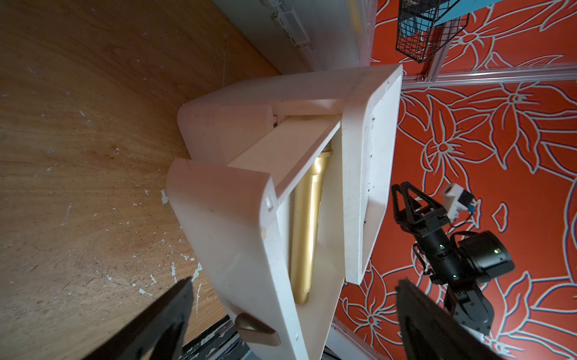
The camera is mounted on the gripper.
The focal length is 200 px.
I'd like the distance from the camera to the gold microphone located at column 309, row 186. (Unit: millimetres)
around 242 millimeters
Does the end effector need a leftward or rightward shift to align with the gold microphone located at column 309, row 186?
right
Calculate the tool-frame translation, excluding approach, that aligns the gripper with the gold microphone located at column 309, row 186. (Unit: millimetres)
right by 22 millimeters, then down by 34 millimeters
